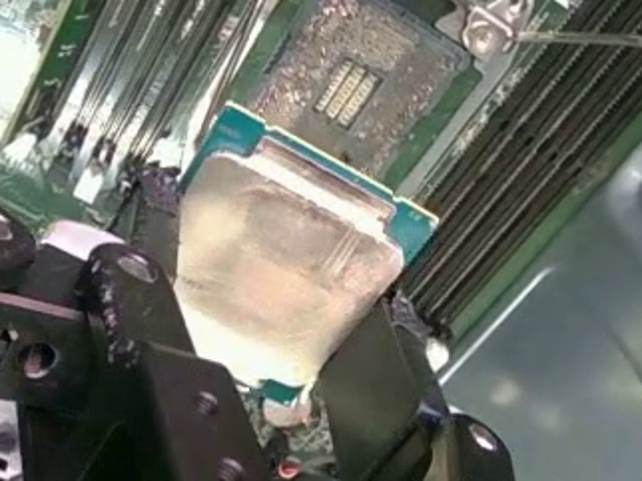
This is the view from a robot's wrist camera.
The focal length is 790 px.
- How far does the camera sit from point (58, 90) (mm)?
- About 237 mm
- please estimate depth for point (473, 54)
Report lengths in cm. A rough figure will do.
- About 25 cm
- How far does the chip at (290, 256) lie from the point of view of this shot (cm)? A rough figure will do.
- About 15 cm
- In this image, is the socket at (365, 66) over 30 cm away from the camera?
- No
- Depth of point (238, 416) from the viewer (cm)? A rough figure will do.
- About 9 cm
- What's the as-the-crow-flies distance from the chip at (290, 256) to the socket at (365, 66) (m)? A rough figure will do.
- About 0.12 m
